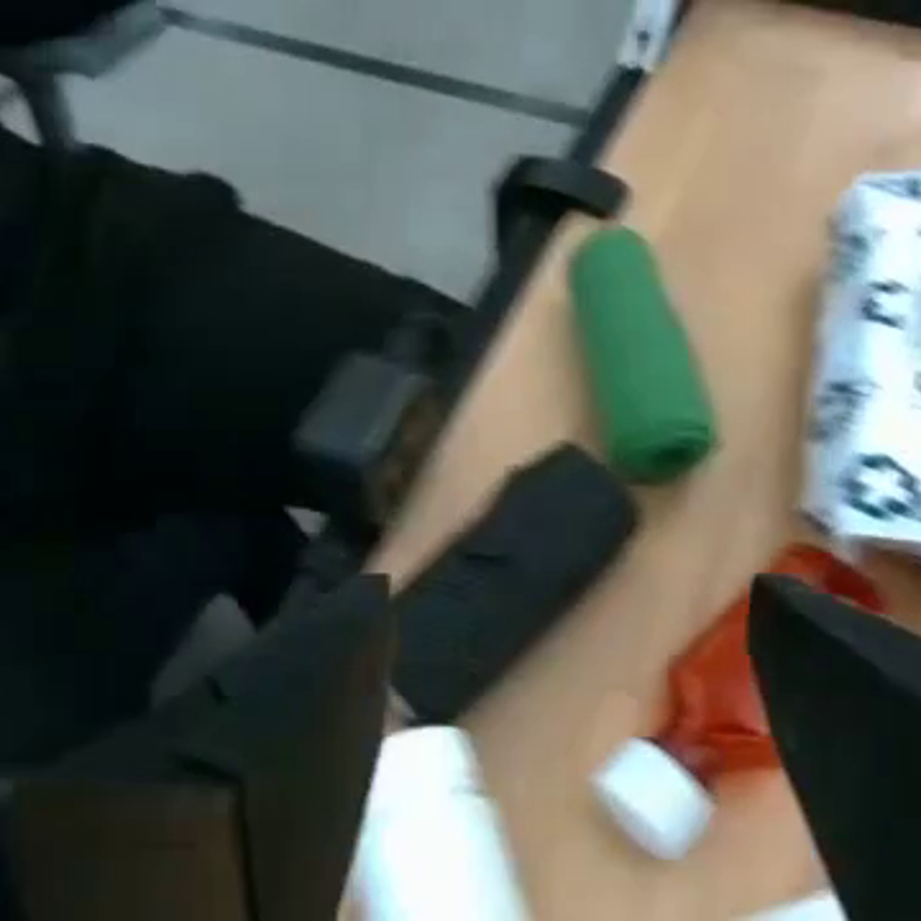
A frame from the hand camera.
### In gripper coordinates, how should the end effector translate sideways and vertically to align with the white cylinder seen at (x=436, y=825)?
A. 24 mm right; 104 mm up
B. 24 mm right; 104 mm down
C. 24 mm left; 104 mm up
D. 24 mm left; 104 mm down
D. 24 mm left; 104 mm down

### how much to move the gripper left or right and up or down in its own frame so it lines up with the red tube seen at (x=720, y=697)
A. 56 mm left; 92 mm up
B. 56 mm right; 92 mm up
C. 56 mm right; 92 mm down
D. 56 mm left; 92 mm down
C. 56 mm right; 92 mm down

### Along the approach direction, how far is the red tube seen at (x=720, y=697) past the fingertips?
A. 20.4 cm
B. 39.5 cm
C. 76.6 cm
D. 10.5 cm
D. 10.5 cm

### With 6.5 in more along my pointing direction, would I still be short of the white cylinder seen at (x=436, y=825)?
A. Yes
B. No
B. No

